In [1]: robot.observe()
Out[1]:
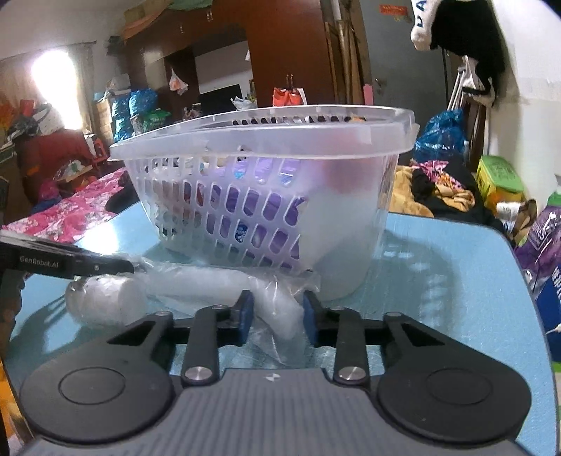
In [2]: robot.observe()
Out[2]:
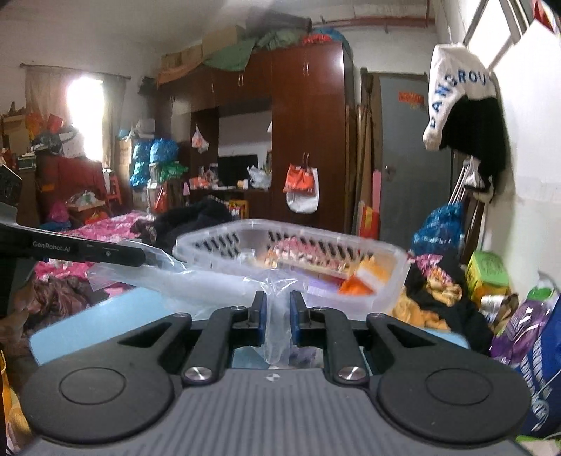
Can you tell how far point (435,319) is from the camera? approximately 75.7 cm
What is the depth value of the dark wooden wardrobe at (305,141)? approximately 242.5 cm
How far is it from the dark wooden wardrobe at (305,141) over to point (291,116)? approximately 30.1 cm
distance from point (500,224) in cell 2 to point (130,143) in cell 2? approximately 385.8 cm
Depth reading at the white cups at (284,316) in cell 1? approximately 13.1 cm
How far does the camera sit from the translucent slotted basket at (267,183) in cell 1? approximately 14.9 cm
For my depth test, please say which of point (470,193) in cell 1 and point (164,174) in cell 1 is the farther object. point (470,193) in cell 1
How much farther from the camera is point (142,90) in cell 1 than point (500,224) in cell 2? 153.6 cm
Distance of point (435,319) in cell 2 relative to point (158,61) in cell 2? approximately 460.1 cm
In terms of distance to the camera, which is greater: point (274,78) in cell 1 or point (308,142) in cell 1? point (274,78) in cell 1
